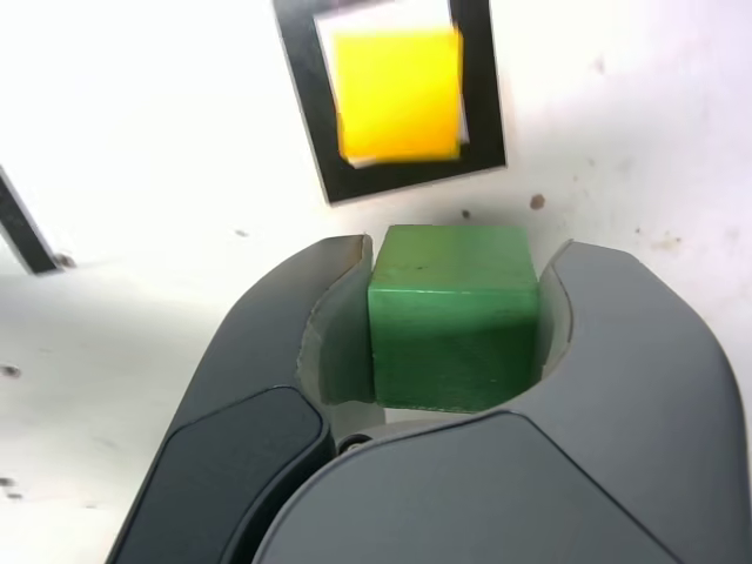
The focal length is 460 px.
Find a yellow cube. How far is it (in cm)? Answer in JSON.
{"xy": [397, 79], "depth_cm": 14.8}
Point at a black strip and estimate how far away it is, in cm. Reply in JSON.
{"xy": [25, 240], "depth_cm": 26.5}
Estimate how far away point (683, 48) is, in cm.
21.2
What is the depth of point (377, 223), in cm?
25.5
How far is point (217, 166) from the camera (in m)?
0.243
